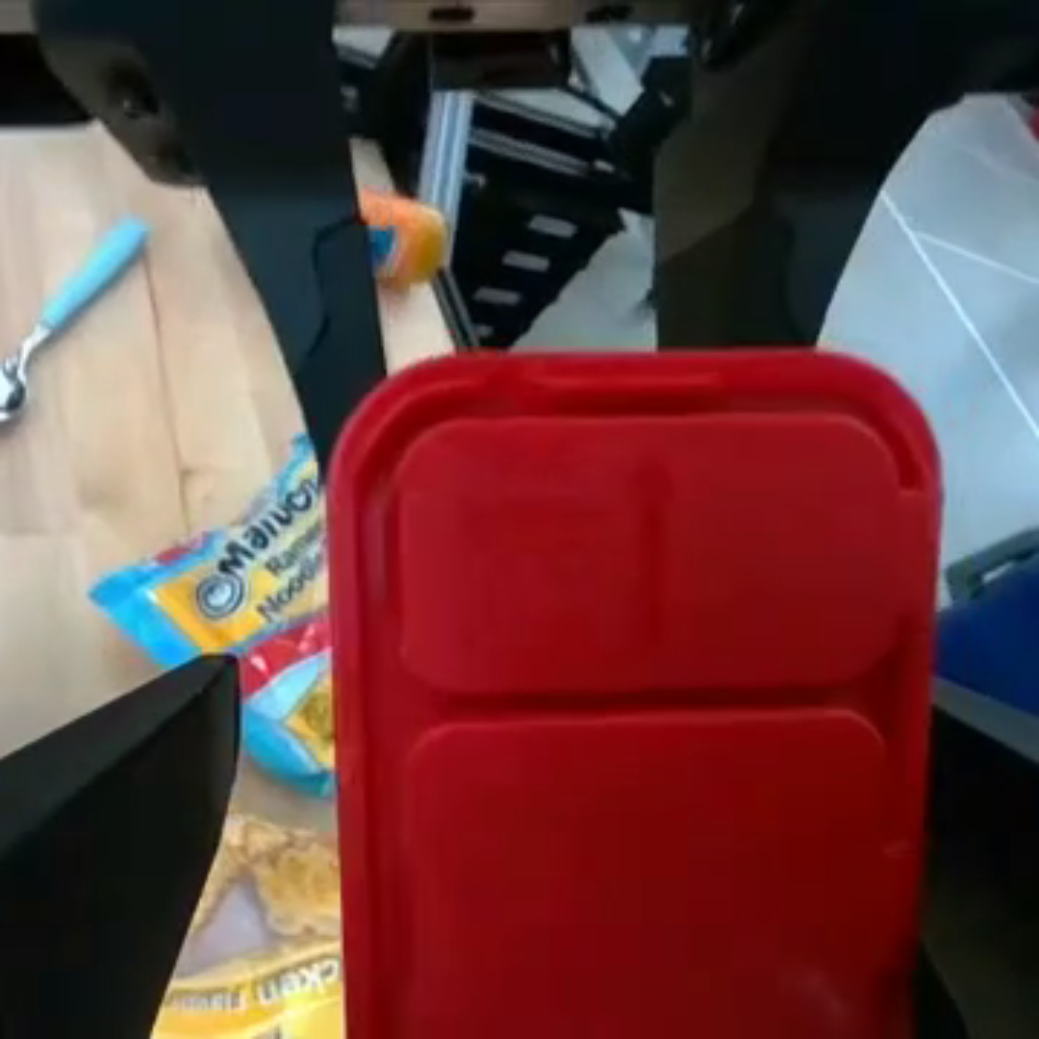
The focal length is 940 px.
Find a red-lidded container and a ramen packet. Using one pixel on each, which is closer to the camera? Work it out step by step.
Red-lidded container: at (633, 529), depth ≈ 7.0 cm
Ramen packet: at (255, 991), depth ≈ 29.4 cm
Compare the depths: 7.0 < 29.4
Closer to the camera: red-lidded container
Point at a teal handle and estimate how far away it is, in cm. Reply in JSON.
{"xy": [125, 240], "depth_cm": 45.8}
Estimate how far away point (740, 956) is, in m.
0.074
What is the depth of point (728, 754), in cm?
7.2
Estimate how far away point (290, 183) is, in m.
0.102
